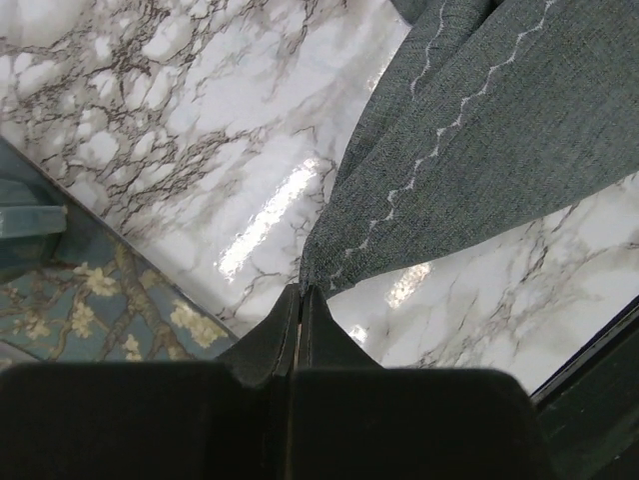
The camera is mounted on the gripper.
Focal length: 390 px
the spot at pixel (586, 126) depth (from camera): 9.4 in
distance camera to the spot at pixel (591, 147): 9.5 in
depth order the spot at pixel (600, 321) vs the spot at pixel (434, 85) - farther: The spot at pixel (600, 321)
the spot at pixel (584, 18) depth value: 9.2 in
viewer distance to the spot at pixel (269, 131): 10.8 in
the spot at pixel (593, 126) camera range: 9.4 in
